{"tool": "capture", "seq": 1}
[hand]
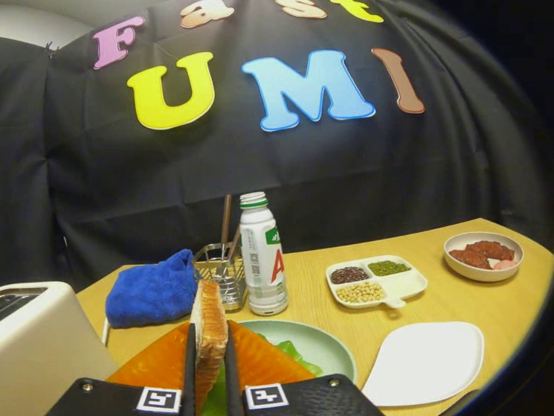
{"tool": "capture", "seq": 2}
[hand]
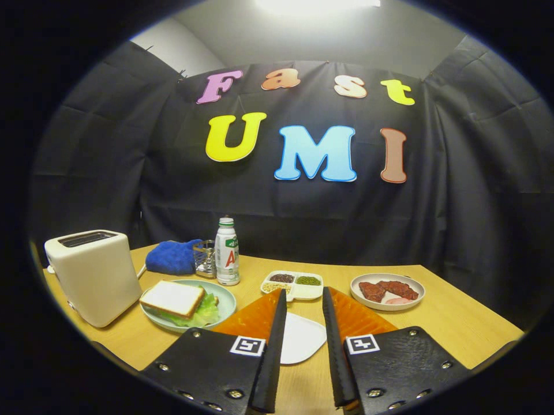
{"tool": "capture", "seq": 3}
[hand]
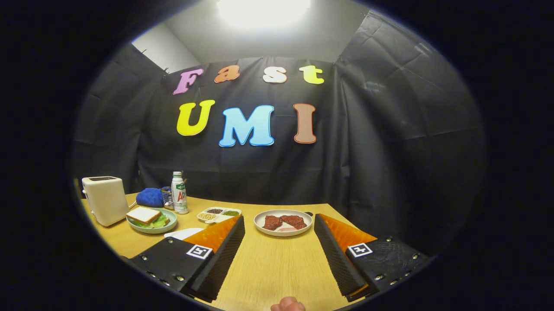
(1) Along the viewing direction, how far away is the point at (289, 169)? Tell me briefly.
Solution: Its depth is about 82.8 centimetres.
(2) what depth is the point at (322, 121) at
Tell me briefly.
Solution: About 85.2 centimetres.
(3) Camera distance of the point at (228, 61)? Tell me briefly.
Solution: It's roughly 89.2 centimetres from the lens.
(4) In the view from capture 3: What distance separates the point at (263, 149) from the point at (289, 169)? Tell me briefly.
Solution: roughly 20.1 centimetres
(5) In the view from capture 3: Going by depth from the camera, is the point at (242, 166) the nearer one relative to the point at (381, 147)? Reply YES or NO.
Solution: NO
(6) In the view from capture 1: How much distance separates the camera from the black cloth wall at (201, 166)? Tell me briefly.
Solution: About 67.8 centimetres from the camera.
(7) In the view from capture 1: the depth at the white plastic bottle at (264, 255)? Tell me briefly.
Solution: Its depth is about 32.8 centimetres.
